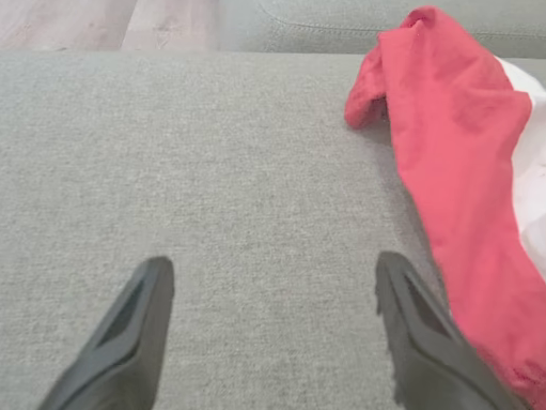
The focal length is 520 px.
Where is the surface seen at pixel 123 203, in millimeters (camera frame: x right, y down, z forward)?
(-74, 0, 259)

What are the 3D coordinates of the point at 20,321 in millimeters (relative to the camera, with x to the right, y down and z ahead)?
(-99, 46, 202)

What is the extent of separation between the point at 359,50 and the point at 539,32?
242mm

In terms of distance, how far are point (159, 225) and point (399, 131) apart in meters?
0.132

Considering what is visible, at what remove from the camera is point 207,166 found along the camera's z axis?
0.289 meters

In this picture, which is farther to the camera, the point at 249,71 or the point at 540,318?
the point at 249,71

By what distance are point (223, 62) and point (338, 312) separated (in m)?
0.268

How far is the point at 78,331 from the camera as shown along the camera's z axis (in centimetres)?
20.0

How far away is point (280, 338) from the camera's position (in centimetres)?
20.4

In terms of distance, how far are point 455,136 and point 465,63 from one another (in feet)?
0.185

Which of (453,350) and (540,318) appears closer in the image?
(453,350)

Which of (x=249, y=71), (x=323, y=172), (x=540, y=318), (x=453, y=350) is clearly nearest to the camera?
(x=453, y=350)

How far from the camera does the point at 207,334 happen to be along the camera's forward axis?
202 millimetres

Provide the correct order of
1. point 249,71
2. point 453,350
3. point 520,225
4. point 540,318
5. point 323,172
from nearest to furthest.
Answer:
point 453,350, point 540,318, point 520,225, point 323,172, point 249,71

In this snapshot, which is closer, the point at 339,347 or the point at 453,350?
the point at 453,350

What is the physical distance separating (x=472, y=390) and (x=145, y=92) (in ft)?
1.084

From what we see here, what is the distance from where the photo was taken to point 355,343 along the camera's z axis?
20.4 centimetres

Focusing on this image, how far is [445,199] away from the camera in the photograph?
0.751ft

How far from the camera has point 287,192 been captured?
0.272 m

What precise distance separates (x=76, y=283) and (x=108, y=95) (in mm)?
179

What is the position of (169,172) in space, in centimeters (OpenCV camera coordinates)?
(-5.6, -1.7, 28.2)

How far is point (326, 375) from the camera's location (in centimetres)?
19.3

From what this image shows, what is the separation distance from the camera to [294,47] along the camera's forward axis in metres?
0.666
